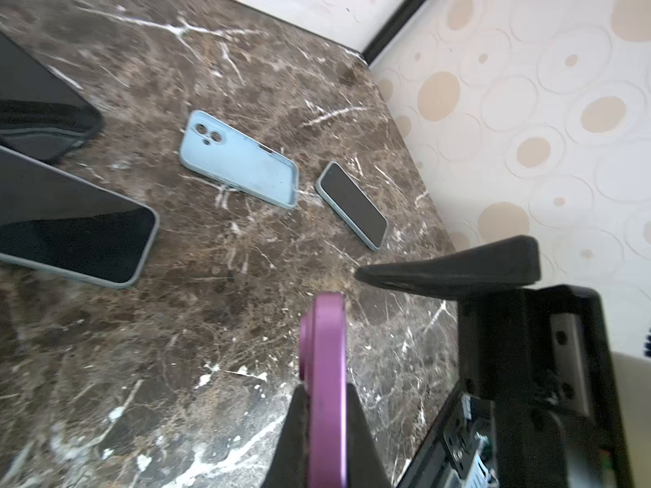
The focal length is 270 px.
<question>The surface at 94,304 closer than the purple-rimmed phone @ 328,346?</question>
<answer>no</answer>
<question>Quick check: how far is the purple-rimmed phone @ 328,346 from the grey-rimmed phone @ 42,228?</question>
<answer>approximately 25.8 cm</answer>
<question>how far is the surface at 94,304 from the surface at 183,208 in real life</question>
<answer>approximately 11.1 cm</answer>
<question>Does the grey-rimmed phone @ 42,228 appear closer to the camera than the surface at 571,451 in this picture?</question>
<answer>no</answer>
<question>Tell me the depth offset from the surface at 183,208 to the surface at 584,66.</question>
<answer>approximately 22.7 cm</answer>
<question>Which sits closer to the camera, the surface at 385,250 or the surface at 484,142, in this frame?</question>
<answer>the surface at 385,250</answer>
<question>Is the surface at 145,181 less than 19 cm away from where the picture was taken?</question>
<answer>no</answer>
